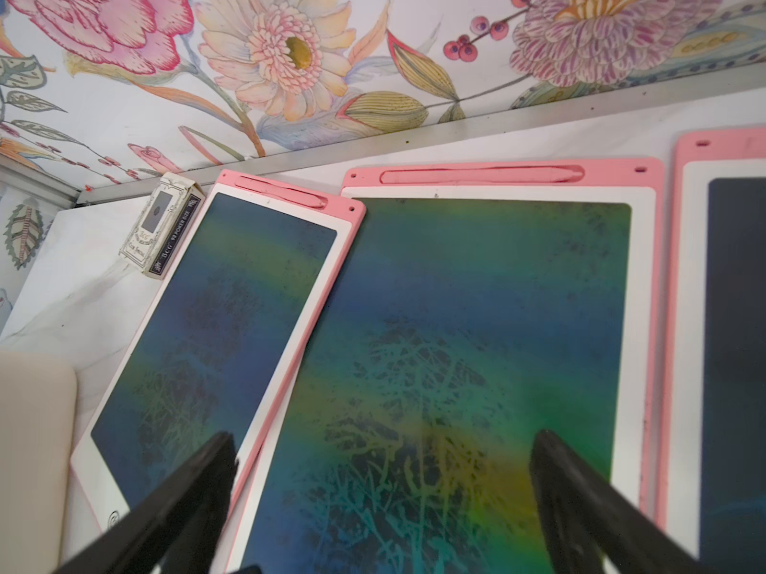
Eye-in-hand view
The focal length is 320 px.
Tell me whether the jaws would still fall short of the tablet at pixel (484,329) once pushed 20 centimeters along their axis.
no
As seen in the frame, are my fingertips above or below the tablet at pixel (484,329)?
below
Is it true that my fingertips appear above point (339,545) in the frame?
yes
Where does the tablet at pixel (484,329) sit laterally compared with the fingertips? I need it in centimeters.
5.4 right
